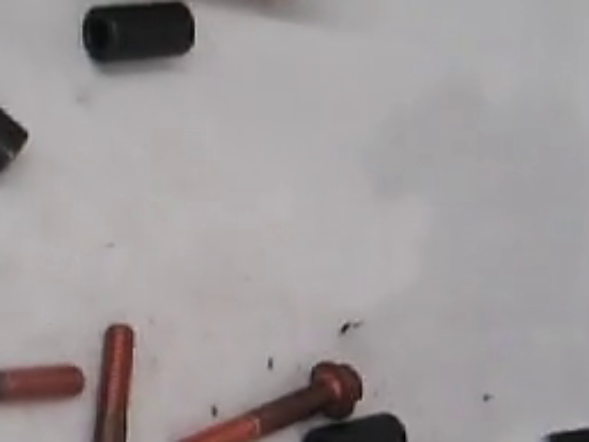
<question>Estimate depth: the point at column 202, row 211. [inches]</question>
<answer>The depth is 14.8in.</answer>
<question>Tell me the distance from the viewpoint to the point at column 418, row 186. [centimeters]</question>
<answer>The point at column 418, row 186 sits about 44.9cm away.</answer>
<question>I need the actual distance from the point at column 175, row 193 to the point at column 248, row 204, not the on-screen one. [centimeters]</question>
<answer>It's about 3.0cm.</answer>
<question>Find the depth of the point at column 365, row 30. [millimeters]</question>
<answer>The camera is 454mm from the point at column 365, row 30.</answer>
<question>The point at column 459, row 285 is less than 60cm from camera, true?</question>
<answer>Yep.</answer>
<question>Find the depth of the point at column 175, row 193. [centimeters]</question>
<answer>It's roughly 37.2cm from the lens.</answer>
